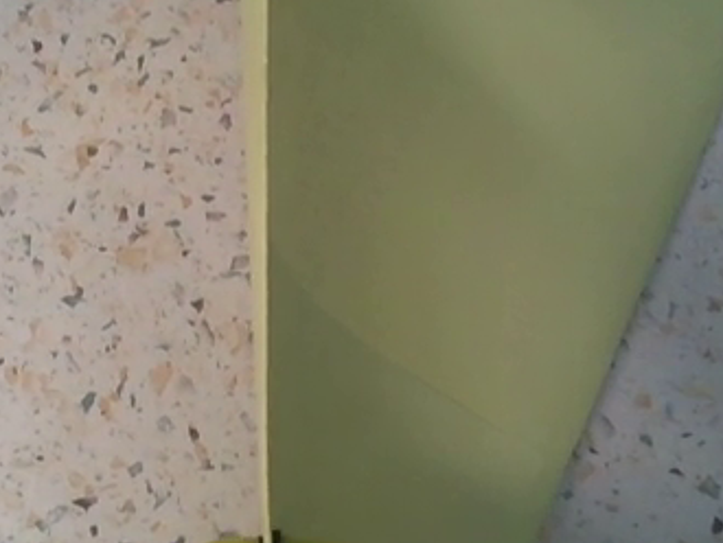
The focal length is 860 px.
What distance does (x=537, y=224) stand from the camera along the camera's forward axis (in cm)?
14.4

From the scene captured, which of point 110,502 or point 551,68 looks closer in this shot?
point 110,502

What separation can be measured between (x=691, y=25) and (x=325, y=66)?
66 millimetres

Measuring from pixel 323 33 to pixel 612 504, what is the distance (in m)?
0.087

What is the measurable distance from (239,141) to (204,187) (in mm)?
10

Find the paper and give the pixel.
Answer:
[478, 152]

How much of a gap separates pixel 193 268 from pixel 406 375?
1.51 inches

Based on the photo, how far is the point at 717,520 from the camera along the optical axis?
0.446 ft

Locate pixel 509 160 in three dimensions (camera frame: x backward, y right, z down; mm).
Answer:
(-146, 24, -18)

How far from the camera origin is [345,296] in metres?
0.136

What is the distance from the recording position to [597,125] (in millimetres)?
150

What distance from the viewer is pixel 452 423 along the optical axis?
134 millimetres

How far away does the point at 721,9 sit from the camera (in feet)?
0.525

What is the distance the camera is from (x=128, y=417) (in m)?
0.131

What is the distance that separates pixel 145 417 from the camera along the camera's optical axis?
0.132 meters

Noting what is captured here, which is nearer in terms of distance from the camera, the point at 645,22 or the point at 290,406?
the point at 290,406

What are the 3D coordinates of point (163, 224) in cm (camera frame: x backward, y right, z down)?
(-14.0, -3.3, -0.8)
